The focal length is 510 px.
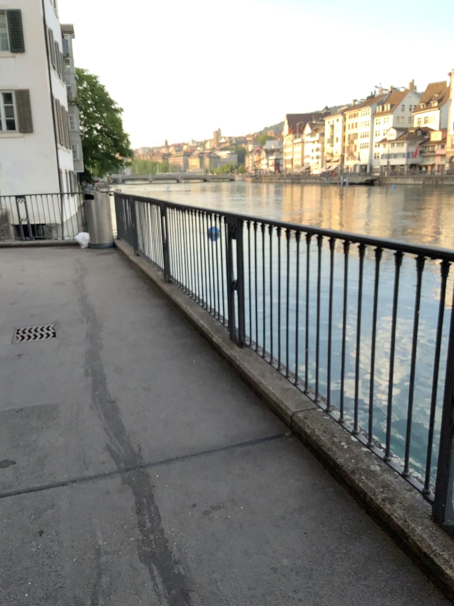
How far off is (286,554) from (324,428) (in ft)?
2.51

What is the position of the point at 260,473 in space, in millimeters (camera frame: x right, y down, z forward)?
(155, 831, 2459)

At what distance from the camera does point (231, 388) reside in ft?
11.3

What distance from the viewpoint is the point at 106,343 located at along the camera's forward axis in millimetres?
4488

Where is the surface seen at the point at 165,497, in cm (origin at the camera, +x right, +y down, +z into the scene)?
(-28, 89, 231)

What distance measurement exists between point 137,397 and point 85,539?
1325 mm

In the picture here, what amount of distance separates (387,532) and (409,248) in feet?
3.71

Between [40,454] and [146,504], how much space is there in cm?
77

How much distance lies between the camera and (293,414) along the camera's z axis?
2789 mm

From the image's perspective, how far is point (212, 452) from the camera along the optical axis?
266cm

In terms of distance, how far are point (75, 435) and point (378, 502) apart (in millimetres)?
1678

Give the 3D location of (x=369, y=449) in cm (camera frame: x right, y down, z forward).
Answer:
(65, 68, 233)

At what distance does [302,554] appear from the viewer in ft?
6.38

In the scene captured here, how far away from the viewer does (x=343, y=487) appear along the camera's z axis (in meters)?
2.32

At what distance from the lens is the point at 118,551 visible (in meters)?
1.98

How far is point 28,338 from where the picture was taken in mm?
4723

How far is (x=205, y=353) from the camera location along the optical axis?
4172 mm
